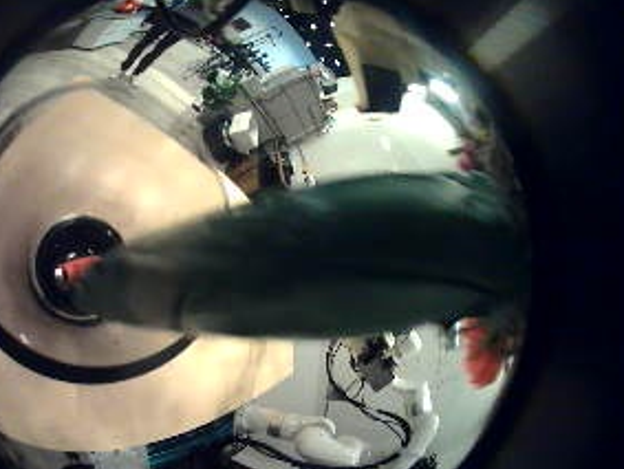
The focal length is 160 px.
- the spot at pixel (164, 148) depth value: 28 cm.
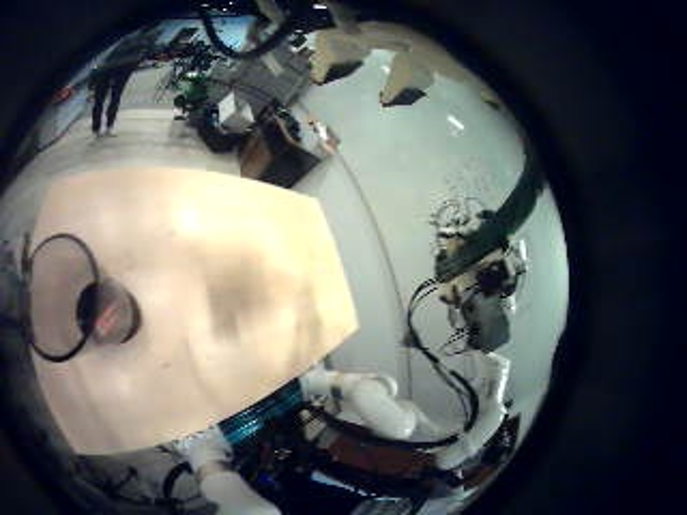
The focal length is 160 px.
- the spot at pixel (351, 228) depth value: 122 cm.
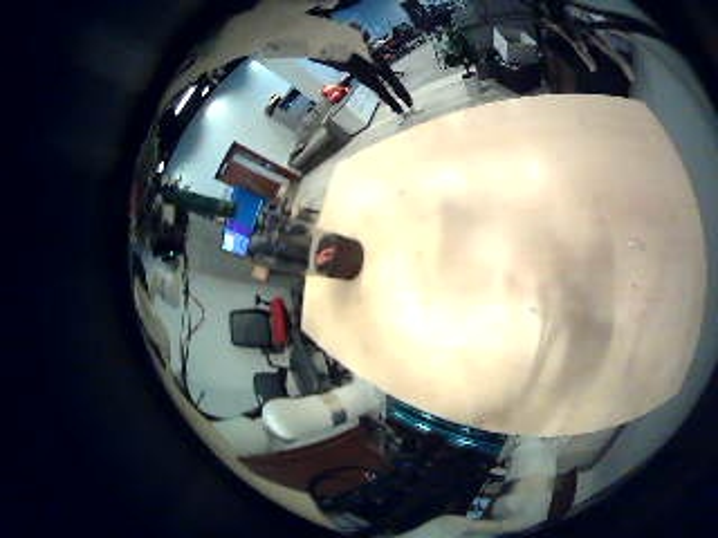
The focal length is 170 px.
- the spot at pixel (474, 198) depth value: 33 cm.
